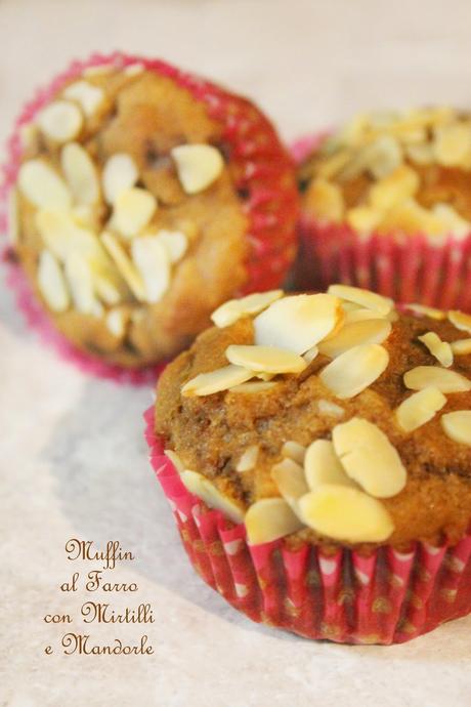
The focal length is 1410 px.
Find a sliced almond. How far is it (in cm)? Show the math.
Pixel: (346, 514)
Opposite edges: (299, 501), (393, 528)
Size in the image = √((393 − 299)² + (528 − 501)²) = 98 px
Physical size ≈ 1.7 cm
Depth = focal length × physical size / size in the image = 1410 × 1.7 / 98 = 24.5 cm
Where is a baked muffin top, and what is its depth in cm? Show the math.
Pixel: (129, 213)
Opposite edges: (113, 66), (145, 361)
Size in the image = √((145 − 113)² + (361 − 66)²) = 297 px
Physical size ≈ 6.9 cm
Depth = focal length × physical size / size in the image = 1410 × 6.9 / 297 = 32.8 cm
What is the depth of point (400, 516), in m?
0.250
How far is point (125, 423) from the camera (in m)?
0.339
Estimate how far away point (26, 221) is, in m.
0.347
